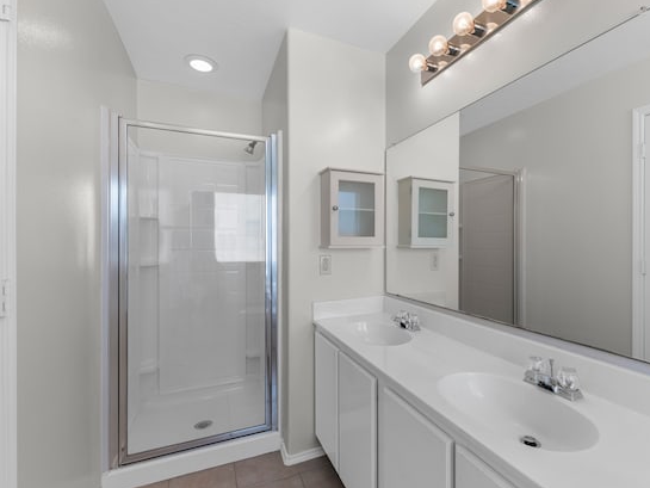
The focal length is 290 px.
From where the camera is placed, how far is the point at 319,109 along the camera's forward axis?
69.0 inches

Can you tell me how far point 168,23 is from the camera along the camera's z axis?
5.73 ft

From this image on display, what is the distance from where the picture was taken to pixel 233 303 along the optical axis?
219 cm

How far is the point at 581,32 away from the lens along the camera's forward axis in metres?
0.91

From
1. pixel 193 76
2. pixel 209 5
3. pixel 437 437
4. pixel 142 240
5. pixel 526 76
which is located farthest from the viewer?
pixel 193 76

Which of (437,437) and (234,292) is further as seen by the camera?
(234,292)

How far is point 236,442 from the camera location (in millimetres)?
1751

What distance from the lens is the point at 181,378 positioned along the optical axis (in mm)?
2163

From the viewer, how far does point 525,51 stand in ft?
3.58

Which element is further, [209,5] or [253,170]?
[253,170]

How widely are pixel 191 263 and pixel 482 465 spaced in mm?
2043

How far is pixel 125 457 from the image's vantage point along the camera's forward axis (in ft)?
5.29

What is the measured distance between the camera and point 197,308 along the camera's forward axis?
221cm

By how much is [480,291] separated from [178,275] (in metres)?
1.96

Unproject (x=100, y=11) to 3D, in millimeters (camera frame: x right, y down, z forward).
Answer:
(-1110, -1158, 1555)

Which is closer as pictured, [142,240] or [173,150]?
[142,240]

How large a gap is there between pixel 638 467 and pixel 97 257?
204 centimetres

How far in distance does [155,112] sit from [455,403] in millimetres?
2768

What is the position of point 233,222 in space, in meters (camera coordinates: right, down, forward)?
(-0.63, -0.15, 2.09)

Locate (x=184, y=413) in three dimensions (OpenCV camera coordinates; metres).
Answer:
(-0.93, 1.13, 2.00)

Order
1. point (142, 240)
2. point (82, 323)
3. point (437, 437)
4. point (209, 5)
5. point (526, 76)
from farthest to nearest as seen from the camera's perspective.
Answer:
point (142, 240), point (209, 5), point (82, 323), point (526, 76), point (437, 437)

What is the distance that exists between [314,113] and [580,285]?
1.52 m

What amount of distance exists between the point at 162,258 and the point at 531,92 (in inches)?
89.0
